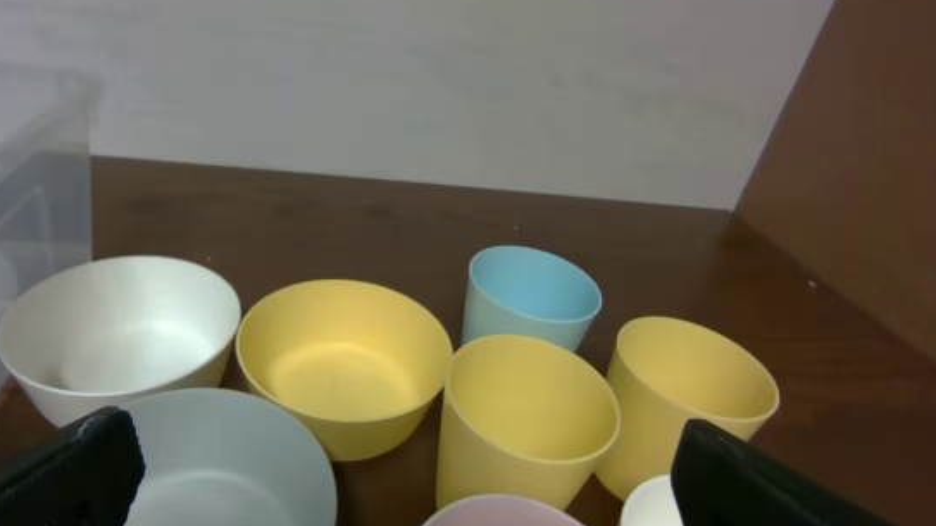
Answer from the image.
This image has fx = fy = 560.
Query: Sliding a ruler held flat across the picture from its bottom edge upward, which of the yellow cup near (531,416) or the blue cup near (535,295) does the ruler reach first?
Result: the yellow cup
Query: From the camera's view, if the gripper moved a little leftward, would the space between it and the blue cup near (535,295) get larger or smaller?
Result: larger
